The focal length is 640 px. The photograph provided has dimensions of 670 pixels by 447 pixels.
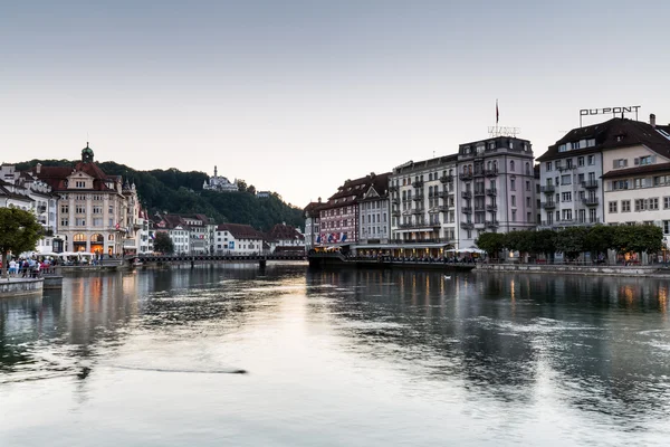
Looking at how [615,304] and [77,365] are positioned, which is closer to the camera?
[77,365]

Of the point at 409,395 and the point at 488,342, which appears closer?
the point at 409,395

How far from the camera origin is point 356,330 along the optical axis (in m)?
33.0

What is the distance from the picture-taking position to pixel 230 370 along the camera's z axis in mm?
22922

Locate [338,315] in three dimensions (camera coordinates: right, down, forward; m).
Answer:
(0.25, 5.83, 40.47)

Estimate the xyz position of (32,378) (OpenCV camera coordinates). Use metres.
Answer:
(-10.12, 5.18, 21.42)

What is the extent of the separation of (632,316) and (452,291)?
958 inches

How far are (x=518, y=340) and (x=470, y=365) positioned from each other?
6.80 metres

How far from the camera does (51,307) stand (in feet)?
145

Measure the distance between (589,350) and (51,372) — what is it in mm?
20712

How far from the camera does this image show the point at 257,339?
1198 inches

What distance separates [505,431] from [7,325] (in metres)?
28.8

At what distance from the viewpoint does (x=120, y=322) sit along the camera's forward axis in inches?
1449

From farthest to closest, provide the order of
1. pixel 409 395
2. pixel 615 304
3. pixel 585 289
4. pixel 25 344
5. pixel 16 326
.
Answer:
pixel 585 289 > pixel 615 304 > pixel 16 326 > pixel 25 344 > pixel 409 395

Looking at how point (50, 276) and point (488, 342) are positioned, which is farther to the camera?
point (50, 276)

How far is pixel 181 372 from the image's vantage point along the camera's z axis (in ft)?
73.9

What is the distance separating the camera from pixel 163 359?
24984 mm

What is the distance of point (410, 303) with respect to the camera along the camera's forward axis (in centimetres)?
4869

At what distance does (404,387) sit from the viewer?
20.1 m

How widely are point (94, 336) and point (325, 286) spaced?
4339 centimetres

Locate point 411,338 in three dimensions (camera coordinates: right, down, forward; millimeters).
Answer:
(3607, 5397, 30141)

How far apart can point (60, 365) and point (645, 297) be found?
43.1 metres

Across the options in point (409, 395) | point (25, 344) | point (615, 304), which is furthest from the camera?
point (615, 304)
